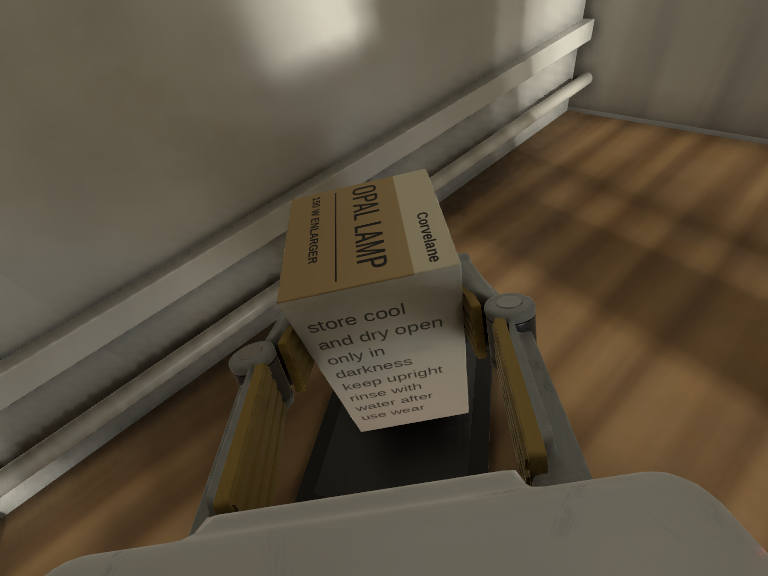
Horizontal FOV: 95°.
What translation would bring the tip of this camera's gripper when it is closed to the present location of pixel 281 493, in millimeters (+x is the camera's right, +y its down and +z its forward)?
(-71, 135, 73)

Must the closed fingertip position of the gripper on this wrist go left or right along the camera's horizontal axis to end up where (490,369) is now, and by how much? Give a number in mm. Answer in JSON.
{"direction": "right", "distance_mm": 80}

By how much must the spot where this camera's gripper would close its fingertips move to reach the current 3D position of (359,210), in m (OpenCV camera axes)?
(-0.010, -0.042, -0.018)

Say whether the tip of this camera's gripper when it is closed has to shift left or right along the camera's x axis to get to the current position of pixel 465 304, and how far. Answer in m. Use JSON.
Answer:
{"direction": "right", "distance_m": 0.032}

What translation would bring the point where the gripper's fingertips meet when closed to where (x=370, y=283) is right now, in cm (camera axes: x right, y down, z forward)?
(-0.4, -1.0, -4.9)

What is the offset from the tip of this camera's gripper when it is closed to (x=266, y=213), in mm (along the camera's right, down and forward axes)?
(-93, -68, 109)

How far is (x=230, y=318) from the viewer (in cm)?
29.7

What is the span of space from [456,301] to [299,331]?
6.2 cm

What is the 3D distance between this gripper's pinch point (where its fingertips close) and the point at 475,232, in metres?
0.247

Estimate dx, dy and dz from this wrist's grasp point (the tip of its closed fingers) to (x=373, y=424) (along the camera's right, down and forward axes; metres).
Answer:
(-0.006, 0.073, 0.037)

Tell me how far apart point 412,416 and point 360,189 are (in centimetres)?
13.1

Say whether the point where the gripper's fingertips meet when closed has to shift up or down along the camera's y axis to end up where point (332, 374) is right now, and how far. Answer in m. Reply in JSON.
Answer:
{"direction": "down", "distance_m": 0.032}

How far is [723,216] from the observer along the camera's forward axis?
1.091 ft

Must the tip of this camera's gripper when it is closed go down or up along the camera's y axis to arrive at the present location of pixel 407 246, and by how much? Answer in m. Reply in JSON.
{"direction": "up", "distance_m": 0.024}

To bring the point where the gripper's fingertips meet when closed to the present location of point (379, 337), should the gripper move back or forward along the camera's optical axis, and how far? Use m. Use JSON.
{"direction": "back", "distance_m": 0.025}

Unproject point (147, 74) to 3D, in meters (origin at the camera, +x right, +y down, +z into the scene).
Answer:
(-0.139, -0.125, 0.207)

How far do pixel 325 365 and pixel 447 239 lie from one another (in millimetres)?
78

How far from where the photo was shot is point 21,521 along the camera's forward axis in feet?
0.883

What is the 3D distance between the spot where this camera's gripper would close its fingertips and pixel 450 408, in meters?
0.079

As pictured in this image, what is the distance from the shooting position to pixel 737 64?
1.216 feet
